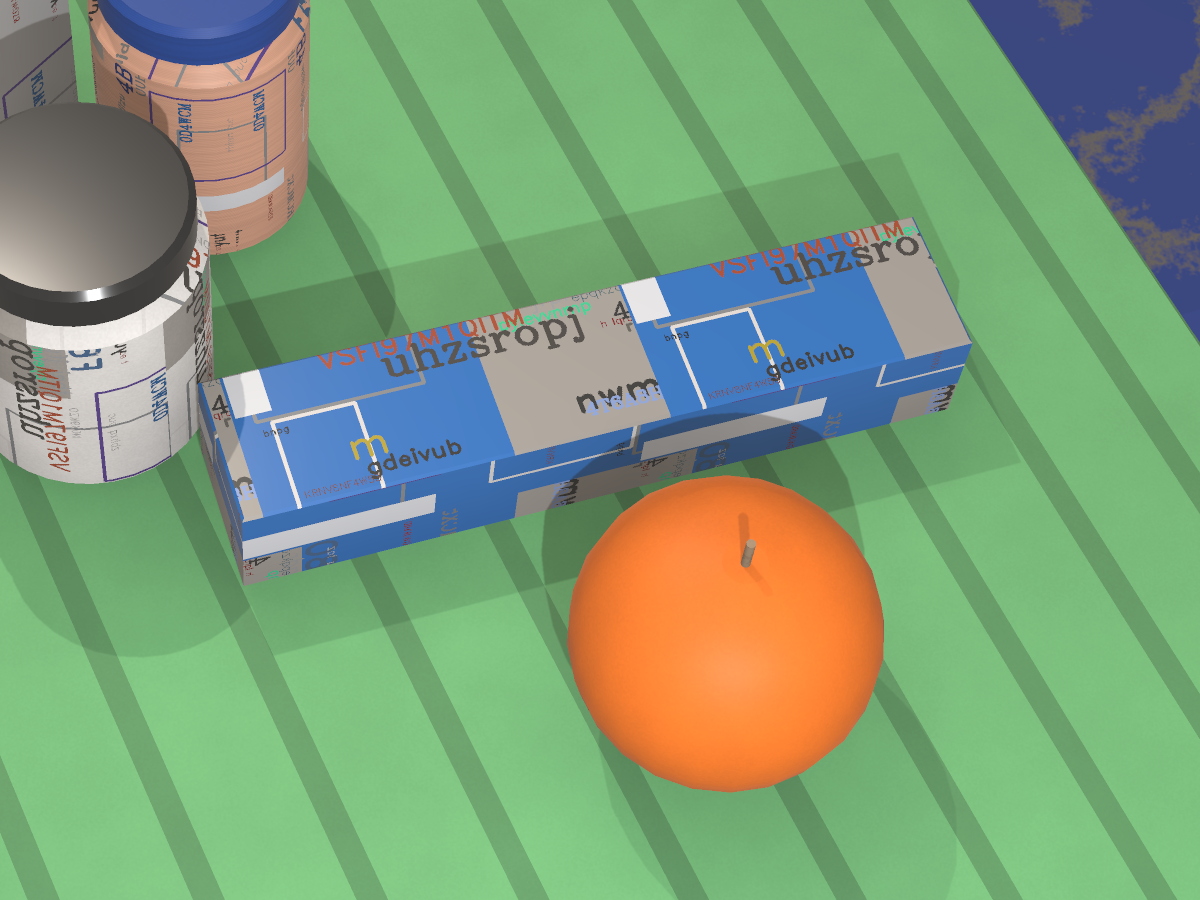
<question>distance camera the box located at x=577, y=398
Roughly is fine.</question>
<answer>787 mm</answer>
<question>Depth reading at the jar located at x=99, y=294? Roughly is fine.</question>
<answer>723 mm</answer>
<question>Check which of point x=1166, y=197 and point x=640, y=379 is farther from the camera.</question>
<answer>Point x=1166, y=197</answer>
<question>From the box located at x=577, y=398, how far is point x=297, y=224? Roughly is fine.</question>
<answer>119 mm</answer>
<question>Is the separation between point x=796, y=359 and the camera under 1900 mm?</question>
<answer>Yes</answer>
